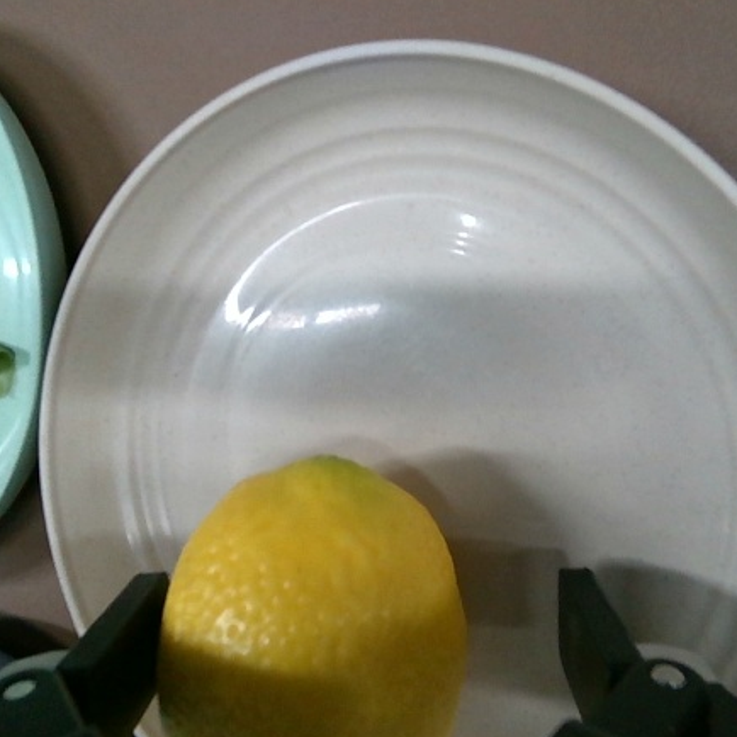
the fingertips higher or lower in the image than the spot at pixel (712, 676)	Higher.
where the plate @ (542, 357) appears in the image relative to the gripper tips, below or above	Above.
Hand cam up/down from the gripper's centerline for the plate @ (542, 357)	Up.
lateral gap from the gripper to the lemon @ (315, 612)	Left by 0.7 cm.
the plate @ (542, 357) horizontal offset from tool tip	Right by 4.2 cm.
